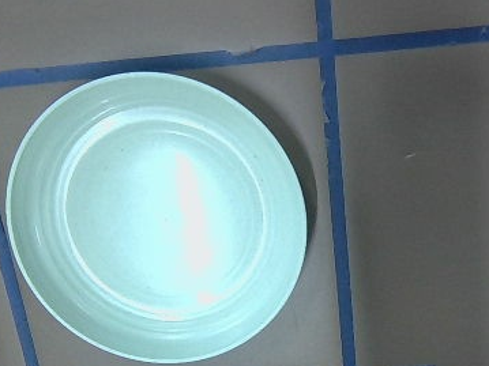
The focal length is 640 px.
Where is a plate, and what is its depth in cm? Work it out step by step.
Location: (157, 214)
Edge pixels: (11, 238), (301, 197)
Span in the image = √((301 − 11)² + (238 − 197)²) = 293 px
Physical span ≈ 19.6 cm
Depth = focal length × physical span ÷ span in the image = 640 × 19.6 ÷ 293 = 42.8 cm
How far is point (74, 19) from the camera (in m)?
0.400
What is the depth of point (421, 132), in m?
0.421
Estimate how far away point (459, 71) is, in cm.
40.8
